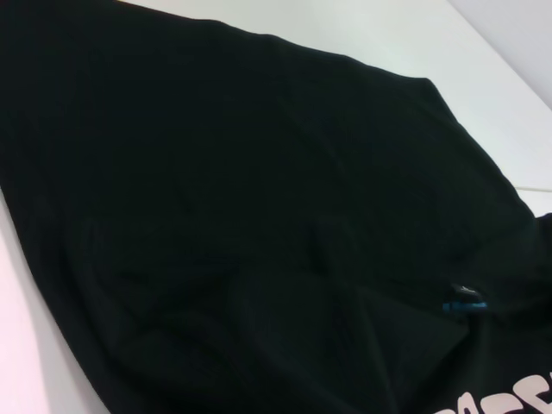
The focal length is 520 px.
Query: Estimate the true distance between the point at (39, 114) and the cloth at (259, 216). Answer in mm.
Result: 146 mm.
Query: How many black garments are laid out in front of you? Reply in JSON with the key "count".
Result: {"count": 1}
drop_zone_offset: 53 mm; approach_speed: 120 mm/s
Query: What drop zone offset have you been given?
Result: The drop zone offset I've been given is 53 mm.
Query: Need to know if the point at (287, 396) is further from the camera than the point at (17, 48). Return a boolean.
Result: False
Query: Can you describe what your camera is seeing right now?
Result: A black piece of fabric, probably a garment, lies rumpled on a white surface, with part of some pale printed lettering showing at the bottom right.
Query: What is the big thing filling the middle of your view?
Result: A black cloth, probably a garment
